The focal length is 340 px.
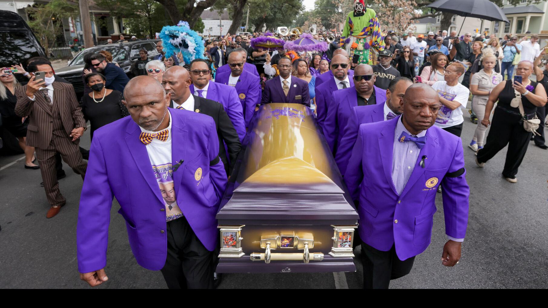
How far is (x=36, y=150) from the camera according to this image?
13.1 feet

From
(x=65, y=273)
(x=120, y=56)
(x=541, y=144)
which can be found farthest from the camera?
(x=120, y=56)

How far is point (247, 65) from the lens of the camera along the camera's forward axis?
574 centimetres

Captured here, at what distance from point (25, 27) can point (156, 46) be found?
14.7ft

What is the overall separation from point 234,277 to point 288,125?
4.80 feet

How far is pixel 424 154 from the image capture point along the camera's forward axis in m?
2.04

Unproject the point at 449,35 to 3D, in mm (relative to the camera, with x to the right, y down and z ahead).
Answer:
(8966, -6042, 17125)

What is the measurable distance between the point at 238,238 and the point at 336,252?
0.63m

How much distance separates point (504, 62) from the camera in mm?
11891

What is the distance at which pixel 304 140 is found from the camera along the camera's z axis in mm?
2830

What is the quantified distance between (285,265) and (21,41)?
281 inches

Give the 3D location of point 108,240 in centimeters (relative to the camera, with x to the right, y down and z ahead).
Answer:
(-179, 94, 364)

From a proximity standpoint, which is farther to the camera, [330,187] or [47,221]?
[47,221]

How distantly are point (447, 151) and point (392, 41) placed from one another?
38.7 ft

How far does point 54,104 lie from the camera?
152 inches

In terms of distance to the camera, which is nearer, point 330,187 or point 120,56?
point 330,187

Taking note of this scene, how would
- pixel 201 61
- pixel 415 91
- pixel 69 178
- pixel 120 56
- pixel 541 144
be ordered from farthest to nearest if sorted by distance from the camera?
1. pixel 120 56
2. pixel 541 144
3. pixel 69 178
4. pixel 201 61
5. pixel 415 91

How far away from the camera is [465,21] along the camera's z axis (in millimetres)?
40688

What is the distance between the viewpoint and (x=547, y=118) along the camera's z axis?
7664 mm

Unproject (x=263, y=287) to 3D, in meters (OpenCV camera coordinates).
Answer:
(-0.09, 1.16, 2.90)

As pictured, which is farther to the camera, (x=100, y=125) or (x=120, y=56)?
(x=120, y=56)

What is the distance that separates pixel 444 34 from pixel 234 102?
16.9 m

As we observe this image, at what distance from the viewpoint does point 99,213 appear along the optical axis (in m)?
1.93
